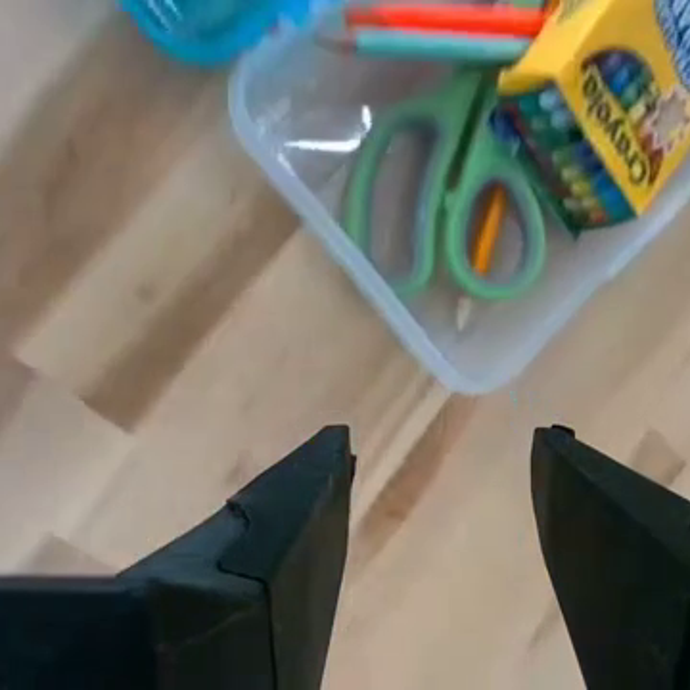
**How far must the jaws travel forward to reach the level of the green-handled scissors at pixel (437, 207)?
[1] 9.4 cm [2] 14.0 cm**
[2] 14.0 cm

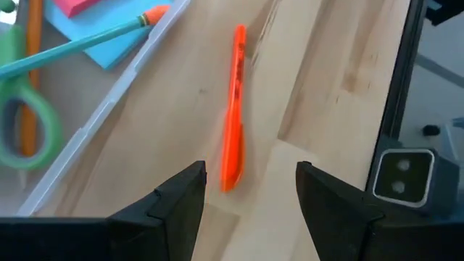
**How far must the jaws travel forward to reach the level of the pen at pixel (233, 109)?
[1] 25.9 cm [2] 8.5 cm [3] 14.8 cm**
[2] 8.5 cm

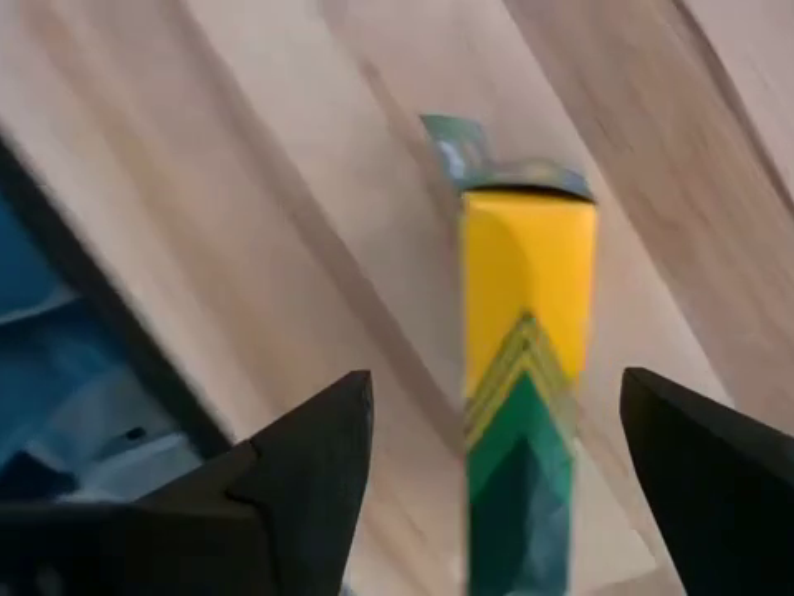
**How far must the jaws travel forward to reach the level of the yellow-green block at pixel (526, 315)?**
0.6 cm.

